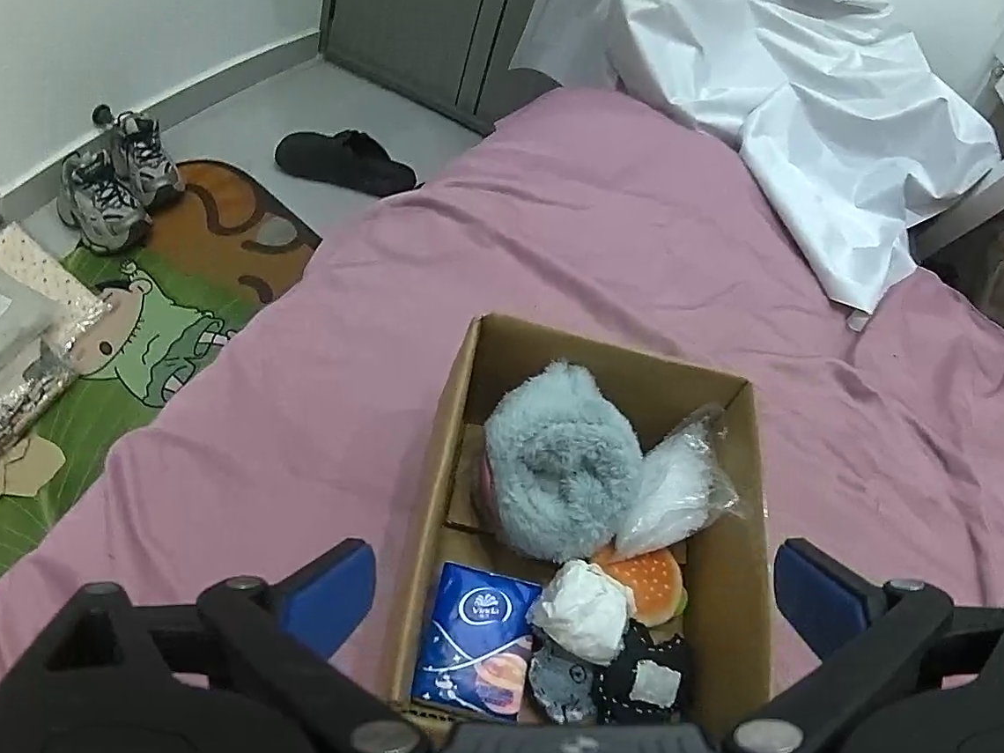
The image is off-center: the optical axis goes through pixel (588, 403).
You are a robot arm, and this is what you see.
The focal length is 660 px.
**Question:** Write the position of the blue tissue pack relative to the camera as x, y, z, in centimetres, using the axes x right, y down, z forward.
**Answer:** [-5.1, 13.1, 30.0]

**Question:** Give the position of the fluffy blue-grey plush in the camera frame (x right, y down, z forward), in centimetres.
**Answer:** [-0.6, 3.4, 32.1]

